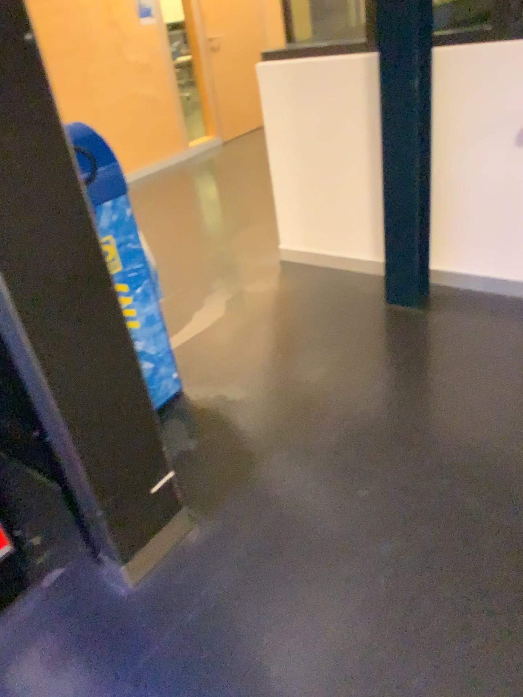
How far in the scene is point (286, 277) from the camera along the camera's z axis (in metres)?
3.19

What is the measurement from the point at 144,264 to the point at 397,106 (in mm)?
1187

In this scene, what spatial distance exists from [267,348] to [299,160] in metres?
1.10

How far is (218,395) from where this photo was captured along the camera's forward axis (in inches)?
92.0

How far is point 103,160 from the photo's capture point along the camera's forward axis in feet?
6.43

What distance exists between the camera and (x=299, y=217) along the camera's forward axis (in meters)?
3.23

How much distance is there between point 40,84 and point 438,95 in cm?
186

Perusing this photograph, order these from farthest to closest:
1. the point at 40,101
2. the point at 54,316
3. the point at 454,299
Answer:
the point at 454,299
the point at 54,316
the point at 40,101

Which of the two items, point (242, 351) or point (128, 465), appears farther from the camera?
point (242, 351)

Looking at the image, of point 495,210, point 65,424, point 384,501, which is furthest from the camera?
point 495,210

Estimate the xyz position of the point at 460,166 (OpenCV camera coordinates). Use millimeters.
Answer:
(882, -771, 2537)

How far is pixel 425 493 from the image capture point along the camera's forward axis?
5.72 ft

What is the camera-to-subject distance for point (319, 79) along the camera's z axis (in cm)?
275

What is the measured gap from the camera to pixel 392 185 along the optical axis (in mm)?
2473

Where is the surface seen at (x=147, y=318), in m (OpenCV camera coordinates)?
(-0.43, -0.08, 2.17)

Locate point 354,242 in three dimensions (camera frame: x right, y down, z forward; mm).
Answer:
(506, -532, 3105)

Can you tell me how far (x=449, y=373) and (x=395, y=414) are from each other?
312mm

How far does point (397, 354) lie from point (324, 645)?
4.20 ft

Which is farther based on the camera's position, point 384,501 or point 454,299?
point 454,299

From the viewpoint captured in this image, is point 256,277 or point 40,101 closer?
point 40,101

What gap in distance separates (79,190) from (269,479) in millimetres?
1110

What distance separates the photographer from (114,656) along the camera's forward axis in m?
1.44

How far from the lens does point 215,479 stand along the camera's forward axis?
193 cm
